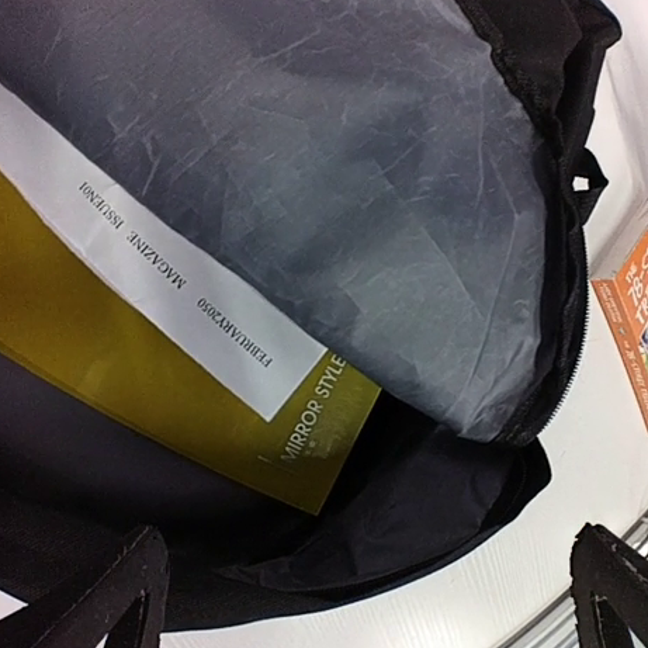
Input: Would the bag near (429, 75) come within reach after the fingertips travel 84 mm straight toward it?
Output: no
Input: Which horizontal direction in the frame leads the yellow book near (13, 286) to the bag near (429, 75)?
Output: right
Input: fingertips short of the yellow book near (13, 286) after moving the gripper 30 mm forward?
Output: yes
Input: Direction in the image for moving the bag near (429, 75) to the yellow book near (13, 286)? Answer up or down.
Output: down
